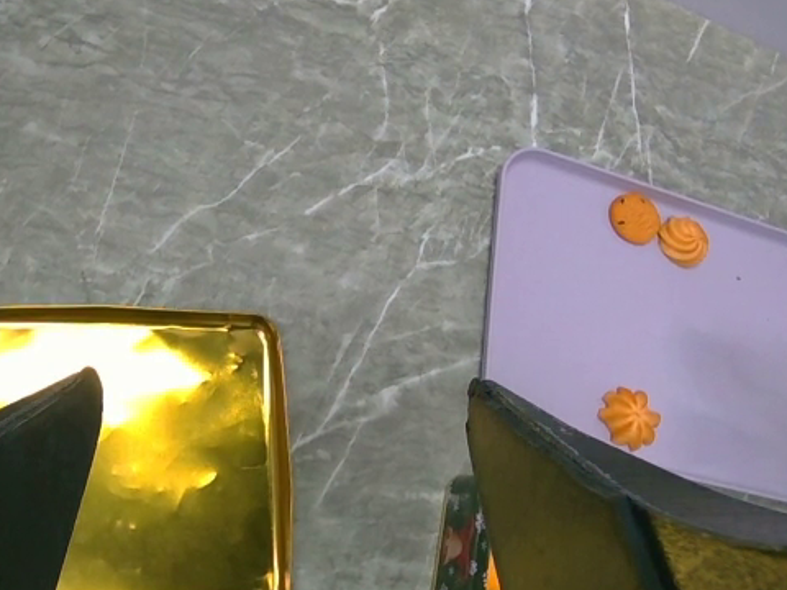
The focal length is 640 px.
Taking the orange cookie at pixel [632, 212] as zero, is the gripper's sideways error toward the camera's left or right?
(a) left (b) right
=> (a)
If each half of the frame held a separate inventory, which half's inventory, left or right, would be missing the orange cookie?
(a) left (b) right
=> (a)
